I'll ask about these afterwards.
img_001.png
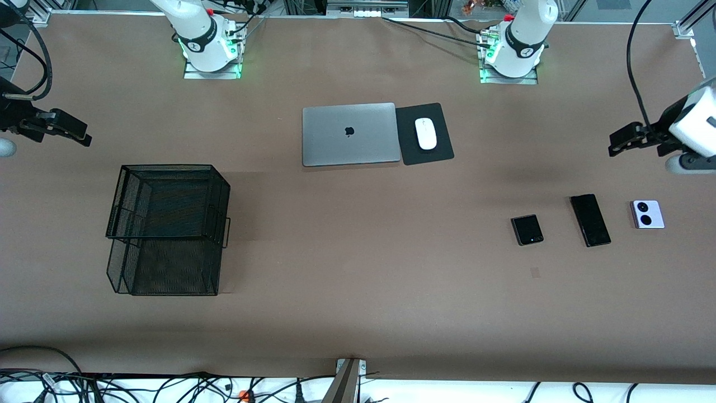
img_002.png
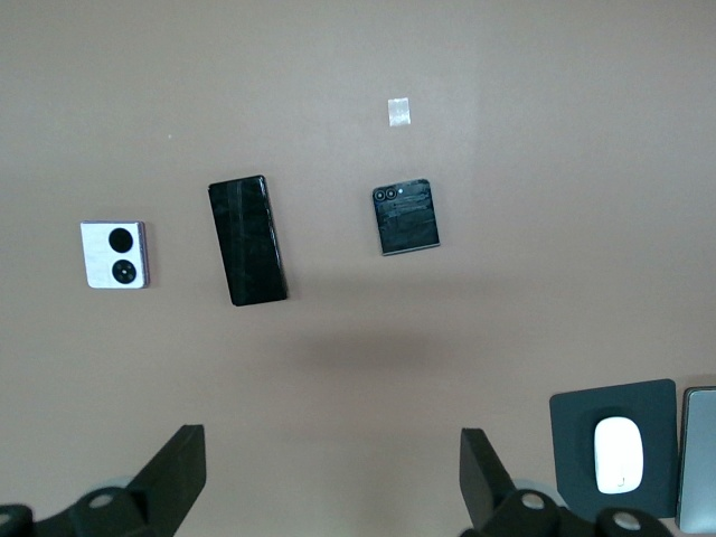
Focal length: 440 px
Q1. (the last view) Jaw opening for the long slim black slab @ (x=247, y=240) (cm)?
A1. 7.1 cm.

